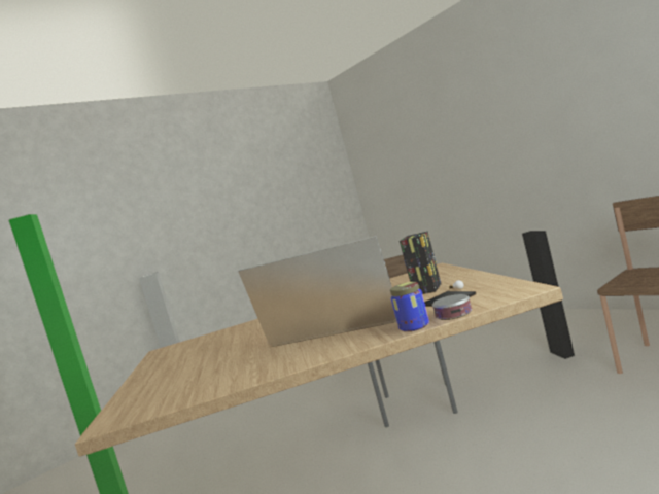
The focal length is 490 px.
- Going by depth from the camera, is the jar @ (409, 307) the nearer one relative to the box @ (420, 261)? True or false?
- true
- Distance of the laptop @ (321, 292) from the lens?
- ~1.20 metres
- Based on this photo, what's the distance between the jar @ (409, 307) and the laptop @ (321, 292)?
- ~0.23 metres
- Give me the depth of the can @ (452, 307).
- ~1.09 metres
